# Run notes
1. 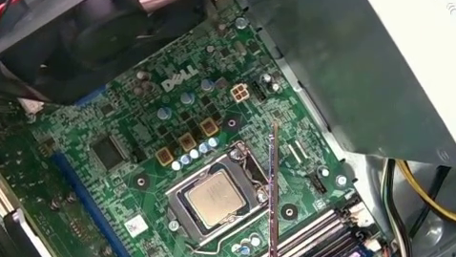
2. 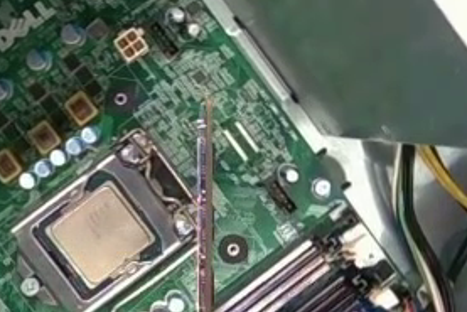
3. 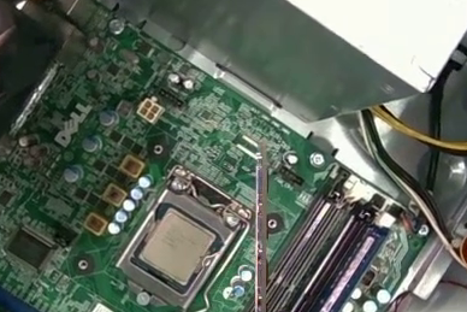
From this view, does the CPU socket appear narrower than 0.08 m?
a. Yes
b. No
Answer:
a
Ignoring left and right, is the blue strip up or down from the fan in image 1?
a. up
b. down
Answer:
b
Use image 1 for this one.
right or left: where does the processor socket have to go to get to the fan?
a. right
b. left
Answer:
b
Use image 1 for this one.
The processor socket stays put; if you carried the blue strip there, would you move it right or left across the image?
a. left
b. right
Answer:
b
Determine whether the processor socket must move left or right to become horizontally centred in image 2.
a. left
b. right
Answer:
b
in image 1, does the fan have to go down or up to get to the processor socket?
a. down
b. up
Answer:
a
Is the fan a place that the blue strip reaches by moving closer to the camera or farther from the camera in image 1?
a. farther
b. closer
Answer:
b
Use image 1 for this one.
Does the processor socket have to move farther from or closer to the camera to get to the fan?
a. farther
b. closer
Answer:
b
